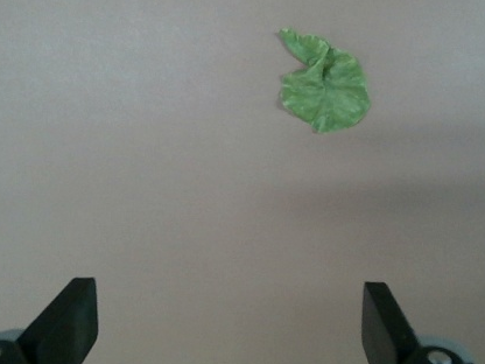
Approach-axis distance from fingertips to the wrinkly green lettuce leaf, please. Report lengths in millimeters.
424 millimetres

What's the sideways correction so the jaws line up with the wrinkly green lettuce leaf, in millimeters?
97 millimetres right

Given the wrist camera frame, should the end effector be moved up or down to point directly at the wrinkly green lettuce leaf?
up

